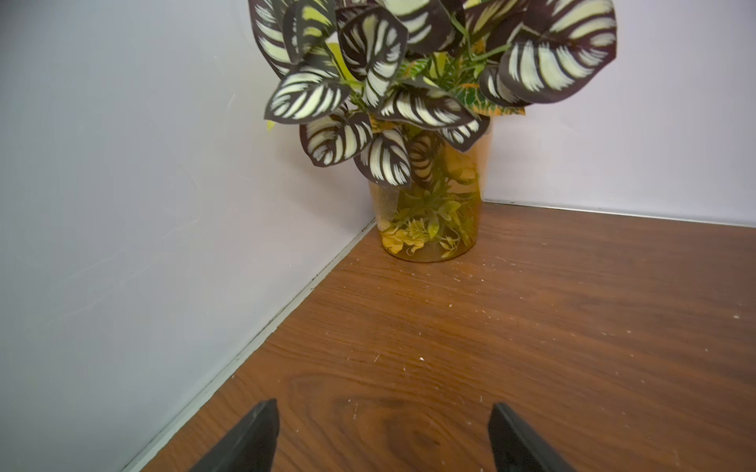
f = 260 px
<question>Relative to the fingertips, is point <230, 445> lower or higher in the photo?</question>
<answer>lower</answer>
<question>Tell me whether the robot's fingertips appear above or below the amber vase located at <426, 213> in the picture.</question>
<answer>below</answer>
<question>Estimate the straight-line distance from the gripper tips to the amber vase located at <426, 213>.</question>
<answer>approx 26.0 centimeters</answer>
